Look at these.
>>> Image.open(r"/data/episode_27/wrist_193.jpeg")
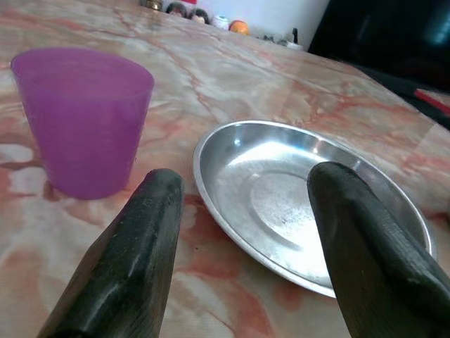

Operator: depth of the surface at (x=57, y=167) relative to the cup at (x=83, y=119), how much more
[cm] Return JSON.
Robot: {"estimate_cm": 2.5}
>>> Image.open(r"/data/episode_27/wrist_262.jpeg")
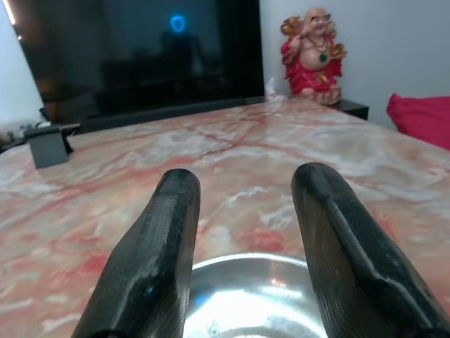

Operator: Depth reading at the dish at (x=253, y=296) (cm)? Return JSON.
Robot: {"estimate_cm": 22.7}
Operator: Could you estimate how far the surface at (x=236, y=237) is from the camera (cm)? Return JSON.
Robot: {"estimate_cm": 31.7}
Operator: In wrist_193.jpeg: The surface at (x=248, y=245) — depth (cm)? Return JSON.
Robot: {"estimate_cm": 16.7}
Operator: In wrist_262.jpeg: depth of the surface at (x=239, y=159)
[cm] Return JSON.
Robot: {"estimate_cm": 51.3}
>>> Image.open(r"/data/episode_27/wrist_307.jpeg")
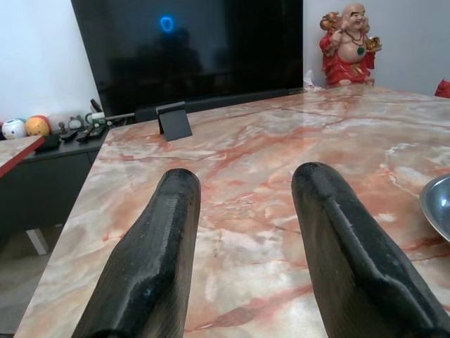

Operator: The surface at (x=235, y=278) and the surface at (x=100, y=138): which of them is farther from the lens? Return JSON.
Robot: {"estimate": "surface at (x=100, y=138)"}
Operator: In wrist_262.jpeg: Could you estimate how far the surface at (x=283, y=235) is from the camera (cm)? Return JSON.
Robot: {"estimate_cm": 31.0}
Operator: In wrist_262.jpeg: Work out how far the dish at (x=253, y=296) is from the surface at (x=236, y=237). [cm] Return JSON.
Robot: {"estimate_cm": 9.5}
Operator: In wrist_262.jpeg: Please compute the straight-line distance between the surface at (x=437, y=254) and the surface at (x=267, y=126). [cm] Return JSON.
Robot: {"estimate_cm": 46.1}
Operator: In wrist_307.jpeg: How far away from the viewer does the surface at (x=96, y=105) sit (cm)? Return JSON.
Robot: {"estimate_cm": 148.4}
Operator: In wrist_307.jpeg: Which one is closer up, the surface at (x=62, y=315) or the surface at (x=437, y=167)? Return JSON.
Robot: {"estimate": "surface at (x=62, y=315)"}
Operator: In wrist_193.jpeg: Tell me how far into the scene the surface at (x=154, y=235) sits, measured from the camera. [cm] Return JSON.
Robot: {"estimate_cm": 6.5}
